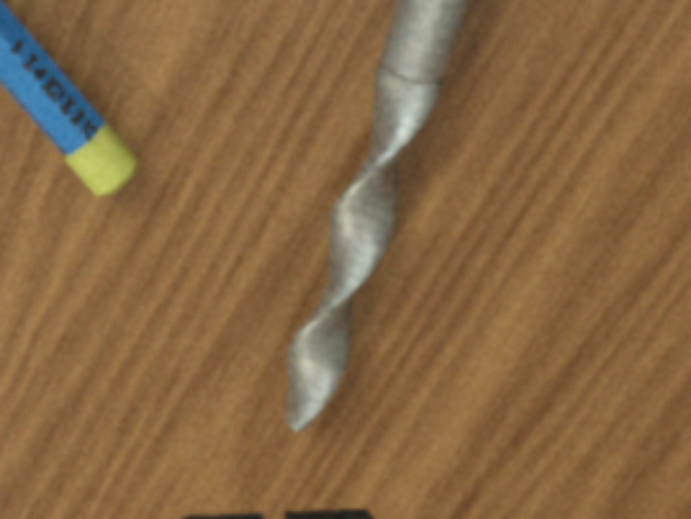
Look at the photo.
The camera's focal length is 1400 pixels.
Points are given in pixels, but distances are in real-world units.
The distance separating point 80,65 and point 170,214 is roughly 3 cm.
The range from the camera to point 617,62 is 22 cm.
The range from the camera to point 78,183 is 23 cm.
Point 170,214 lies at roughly 23 cm from the camera.
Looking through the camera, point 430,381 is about 25 cm away.
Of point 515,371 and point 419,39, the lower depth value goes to point 419,39.
